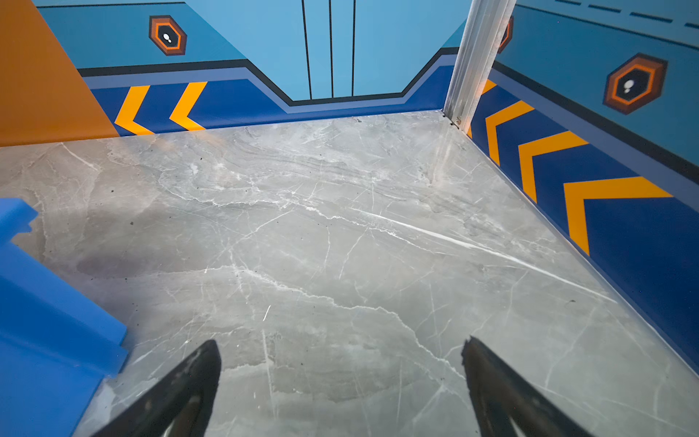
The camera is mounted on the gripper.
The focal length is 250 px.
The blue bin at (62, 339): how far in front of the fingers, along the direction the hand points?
0.026 m

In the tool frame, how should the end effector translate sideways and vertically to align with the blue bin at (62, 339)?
0.145 m left, 0.026 m down

